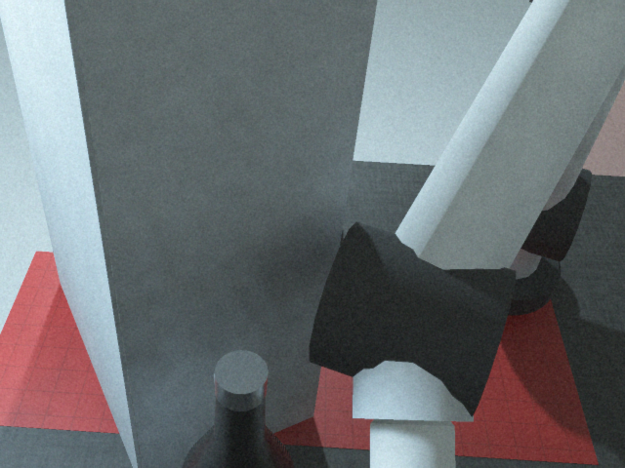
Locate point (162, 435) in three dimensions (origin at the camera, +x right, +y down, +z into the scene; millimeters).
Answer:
(-129, 173, 625)

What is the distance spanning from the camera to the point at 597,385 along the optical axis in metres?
0.80

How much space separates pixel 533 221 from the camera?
0.51m

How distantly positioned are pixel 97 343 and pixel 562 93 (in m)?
0.45

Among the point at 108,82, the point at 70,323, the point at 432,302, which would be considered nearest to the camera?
the point at 108,82

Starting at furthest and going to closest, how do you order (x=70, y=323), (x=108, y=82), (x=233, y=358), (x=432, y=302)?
(x=70, y=323) > (x=432, y=302) > (x=233, y=358) > (x=108, y=82)

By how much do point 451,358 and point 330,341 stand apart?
0.08 metres

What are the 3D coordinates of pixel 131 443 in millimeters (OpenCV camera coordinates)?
(-158, 183, 633)

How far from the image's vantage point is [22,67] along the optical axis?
1.875ft

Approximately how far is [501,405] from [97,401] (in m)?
0.42

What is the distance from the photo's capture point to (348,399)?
0.76 metres

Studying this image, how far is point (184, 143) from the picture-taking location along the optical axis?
0.43 m

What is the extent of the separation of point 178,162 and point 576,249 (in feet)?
2.22

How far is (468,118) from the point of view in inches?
20.56

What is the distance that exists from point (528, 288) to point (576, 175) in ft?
0.54

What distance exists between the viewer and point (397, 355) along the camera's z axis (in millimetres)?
468

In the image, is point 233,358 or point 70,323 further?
point 70,323

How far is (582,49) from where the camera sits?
502mm

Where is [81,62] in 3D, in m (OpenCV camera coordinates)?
(-0.117, -0.087, 0.368)

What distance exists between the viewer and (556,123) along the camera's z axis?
496mm

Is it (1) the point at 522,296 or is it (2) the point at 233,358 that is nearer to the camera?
(2) the point at 233,358

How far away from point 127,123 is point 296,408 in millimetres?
394
